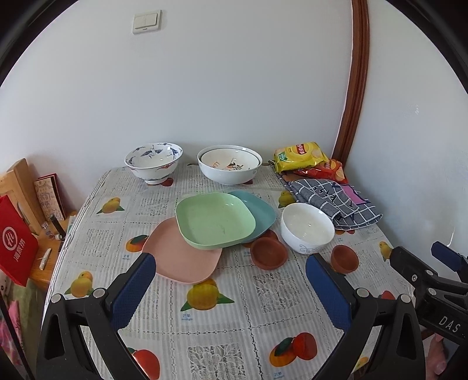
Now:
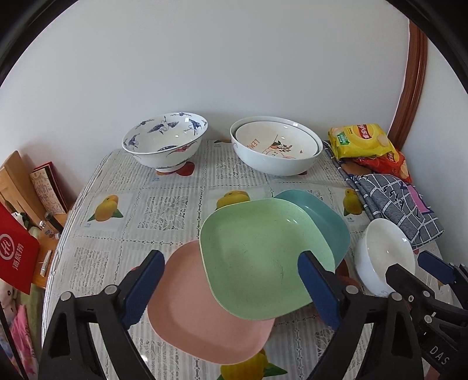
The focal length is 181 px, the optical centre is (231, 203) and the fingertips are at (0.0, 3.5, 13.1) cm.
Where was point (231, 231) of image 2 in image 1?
[194, 210]
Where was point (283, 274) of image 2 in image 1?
[224, 231]
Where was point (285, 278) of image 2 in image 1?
[226, 234]
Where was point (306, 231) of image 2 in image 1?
[239, 210]
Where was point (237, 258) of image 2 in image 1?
[198, 224]
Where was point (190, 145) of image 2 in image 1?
[171, 165]
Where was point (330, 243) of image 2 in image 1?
[258, 218]
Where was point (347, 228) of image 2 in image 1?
[274, 211]
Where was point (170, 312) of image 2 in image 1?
[156, 261]
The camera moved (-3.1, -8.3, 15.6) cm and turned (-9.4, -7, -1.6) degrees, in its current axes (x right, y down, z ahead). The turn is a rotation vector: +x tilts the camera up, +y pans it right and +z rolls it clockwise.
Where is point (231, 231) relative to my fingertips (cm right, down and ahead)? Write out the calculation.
In image 1: (194, 210)
Lens distortion: small
With the camera's turn undone = (194, 210) rotated by (9.4, 7, 1.6) degrees = (217, 180)
Disparity in y = 180 − 231 = -51 px
Pixels from centre = 180 − 203 = -23 px
Depth = (focal length × move down − pixels from centre × move ahead) / disparity = (181 × (-8.3) − (-23) × 15.6) / (-51) = (-1502.3 − (-358.8)) / (-51) = -1143.5 / (-51) = 22.4 cm
Right of the camera = (x − centre x) × depth / focal length = (231 − 231) × 22.4 / 181 = 0.0 cm
Down from the camera = (y − centre y) × depth / focal length = (231 − 203) × 22.4 / 181 = 3.5 cm
Offset = (right, down, depth) − fingertips = (0.0, 3.5, 22.4) − (0.0, 3.5, 13.1) = (0.0, 0.0, 9.3) cm
Is that point where the fingertips would close? no
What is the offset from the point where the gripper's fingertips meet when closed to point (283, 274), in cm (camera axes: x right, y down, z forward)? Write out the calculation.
In image 1: (224, 231)
Lens distortion: small
With the camera's turn undone = (224, 231) rotated by (9.4, 7, 1.6) degrees = (246, 201)
Disparity in y = 201 − 274 = -73 px
Pixels from centre = 201 − 203 = -2 px
Depth = (focal length × move down − pixels from centre × move ahead) / disparity = (181 × (-8.3) − (-2) × 15.6) / (-73) = (-1502.3 − (-31.2)) / (-73) = -1471.1 / (-73) = 20.2 cm
Right of the camera ≈ 6.3 cm
Down from the camera ≈ 8.6 cm
Offset = (right, down, depth) − fingertips = (6.3, 8.6, 20.2) − (0.0, 3.5, 13.1) = (6.3, 5.1, 7.1) cm
Is that point where the fingertips would close? no
